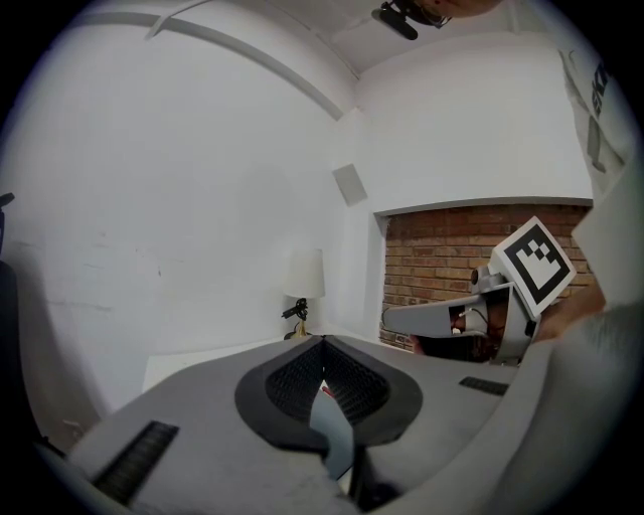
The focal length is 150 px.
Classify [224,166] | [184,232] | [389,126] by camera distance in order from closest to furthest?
[184,232], [224,166], [389,126]

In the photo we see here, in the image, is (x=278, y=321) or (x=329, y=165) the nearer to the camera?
(x=278, y=321)

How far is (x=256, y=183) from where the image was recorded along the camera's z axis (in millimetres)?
539

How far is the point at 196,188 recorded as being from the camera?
0.388m

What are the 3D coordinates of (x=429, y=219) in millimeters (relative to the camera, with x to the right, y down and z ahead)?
(636, -229, 790)

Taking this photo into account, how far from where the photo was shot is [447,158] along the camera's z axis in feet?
1.947

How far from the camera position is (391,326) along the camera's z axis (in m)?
0.143

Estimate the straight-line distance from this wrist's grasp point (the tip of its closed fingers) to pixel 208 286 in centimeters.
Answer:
49.9

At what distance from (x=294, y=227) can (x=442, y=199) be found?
748mm

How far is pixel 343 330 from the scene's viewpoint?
2.432ft

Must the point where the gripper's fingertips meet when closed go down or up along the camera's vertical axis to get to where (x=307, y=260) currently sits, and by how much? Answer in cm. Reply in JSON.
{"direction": "up", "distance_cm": 4.5}

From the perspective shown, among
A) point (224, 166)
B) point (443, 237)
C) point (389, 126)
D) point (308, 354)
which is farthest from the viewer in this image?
point (389, 126)

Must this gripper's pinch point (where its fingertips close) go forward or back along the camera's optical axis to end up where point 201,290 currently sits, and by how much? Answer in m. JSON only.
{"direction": "forward", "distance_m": 0.298}

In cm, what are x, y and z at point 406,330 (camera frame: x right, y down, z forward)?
(8.3, 7.3, 13.2)

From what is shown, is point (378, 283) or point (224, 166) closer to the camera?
point (224, 166)

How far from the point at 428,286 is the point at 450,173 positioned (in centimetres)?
62.8

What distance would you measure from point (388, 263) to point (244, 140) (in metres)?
1.025

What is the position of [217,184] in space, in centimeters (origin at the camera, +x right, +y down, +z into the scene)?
(-36.9, -25.7, 43.8)

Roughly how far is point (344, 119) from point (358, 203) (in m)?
0.663

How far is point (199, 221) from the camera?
40.4cm

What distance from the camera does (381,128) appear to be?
0.864 meters

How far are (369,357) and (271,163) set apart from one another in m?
0.735

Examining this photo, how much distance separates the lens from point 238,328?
19.22 inches

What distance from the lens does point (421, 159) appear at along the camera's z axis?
27.17 inches

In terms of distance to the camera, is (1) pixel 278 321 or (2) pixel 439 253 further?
(2) pixel 439 253

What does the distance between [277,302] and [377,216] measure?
2.577ft

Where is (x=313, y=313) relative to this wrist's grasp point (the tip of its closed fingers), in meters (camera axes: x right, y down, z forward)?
(-0.059, 0.234, 0.642)
